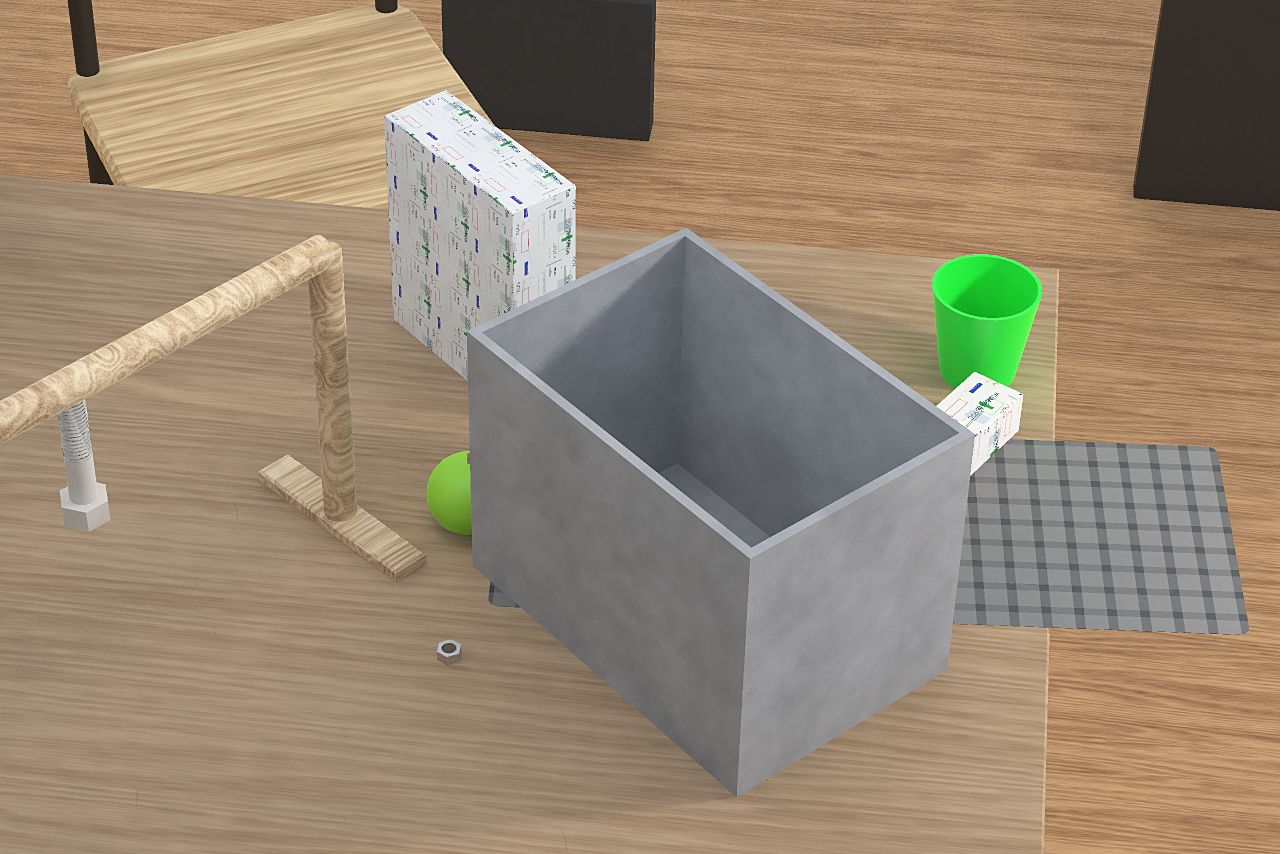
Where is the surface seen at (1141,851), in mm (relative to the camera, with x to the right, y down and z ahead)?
(547, 463, 3174)

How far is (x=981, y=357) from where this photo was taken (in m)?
2.30

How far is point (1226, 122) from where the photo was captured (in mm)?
4025

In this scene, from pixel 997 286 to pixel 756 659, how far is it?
1.795ft

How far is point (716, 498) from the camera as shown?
222.5cm

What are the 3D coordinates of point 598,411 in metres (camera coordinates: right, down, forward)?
(-0.031, -0.011, 2.157)

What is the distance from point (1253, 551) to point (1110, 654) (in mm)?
270

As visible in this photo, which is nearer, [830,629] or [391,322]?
[830,629]

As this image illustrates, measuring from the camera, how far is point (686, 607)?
1.94 meters

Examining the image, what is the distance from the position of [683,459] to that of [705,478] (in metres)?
0.03

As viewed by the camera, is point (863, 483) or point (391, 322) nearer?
point (863, 483)

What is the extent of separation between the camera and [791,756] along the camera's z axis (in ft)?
6.59

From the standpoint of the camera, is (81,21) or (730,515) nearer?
(730,515)

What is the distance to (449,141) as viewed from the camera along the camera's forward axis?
2.24 metres

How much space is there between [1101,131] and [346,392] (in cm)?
235.8

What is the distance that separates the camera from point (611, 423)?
2175mm

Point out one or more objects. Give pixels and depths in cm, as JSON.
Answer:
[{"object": "bolt", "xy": [80, 473], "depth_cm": 196.7}, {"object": "box", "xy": [469, 223], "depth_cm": 222.8}]

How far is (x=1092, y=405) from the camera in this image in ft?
12.36
